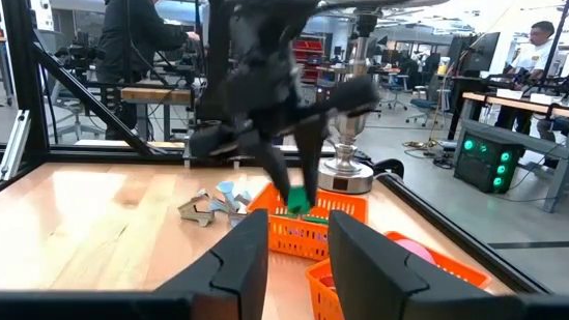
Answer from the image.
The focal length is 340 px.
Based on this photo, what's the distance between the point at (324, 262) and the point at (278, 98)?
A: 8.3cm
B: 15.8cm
B
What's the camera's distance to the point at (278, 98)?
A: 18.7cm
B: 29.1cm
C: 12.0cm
B
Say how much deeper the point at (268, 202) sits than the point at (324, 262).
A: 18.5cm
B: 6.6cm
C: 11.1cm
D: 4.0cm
A
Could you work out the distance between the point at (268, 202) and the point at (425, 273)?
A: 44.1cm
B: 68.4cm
A
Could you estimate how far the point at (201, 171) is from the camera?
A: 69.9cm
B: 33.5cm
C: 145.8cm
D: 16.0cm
A
